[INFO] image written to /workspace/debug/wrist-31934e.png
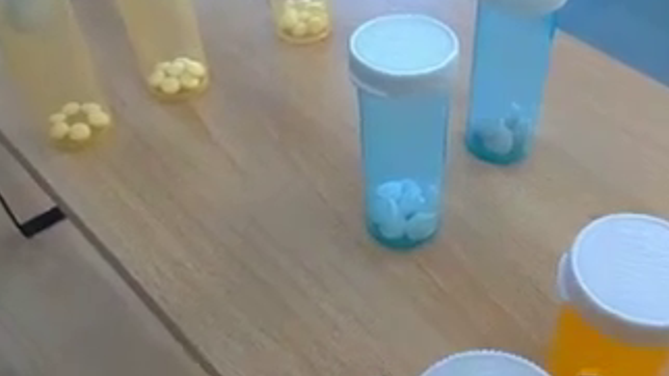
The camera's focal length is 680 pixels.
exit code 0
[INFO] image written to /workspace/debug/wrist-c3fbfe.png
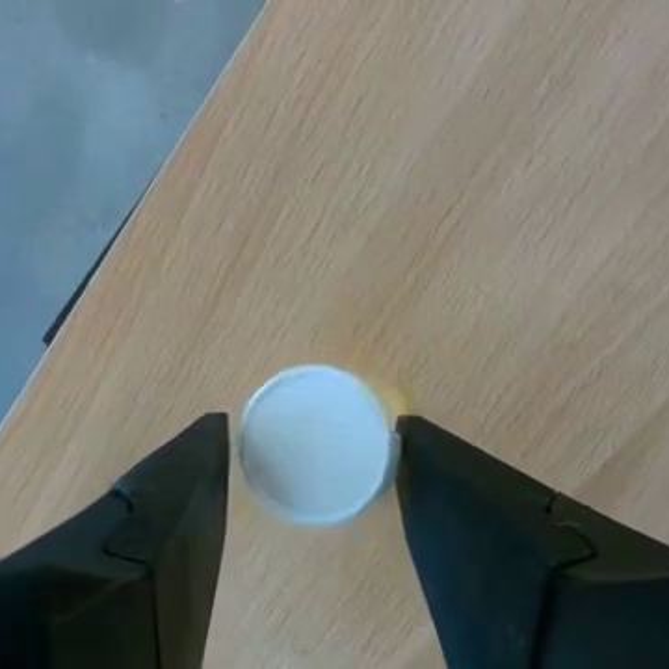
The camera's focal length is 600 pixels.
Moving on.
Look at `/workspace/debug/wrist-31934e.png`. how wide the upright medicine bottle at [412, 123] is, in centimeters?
2.2 cm

